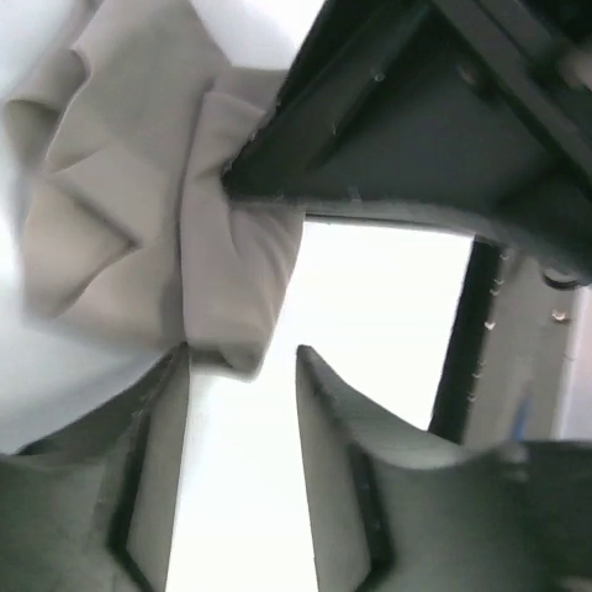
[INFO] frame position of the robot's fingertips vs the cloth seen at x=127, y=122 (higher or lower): Lower.
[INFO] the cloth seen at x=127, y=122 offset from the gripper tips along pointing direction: 54 millimetres.
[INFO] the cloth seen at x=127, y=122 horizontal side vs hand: Left.
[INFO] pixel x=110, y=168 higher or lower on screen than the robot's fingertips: Higher.
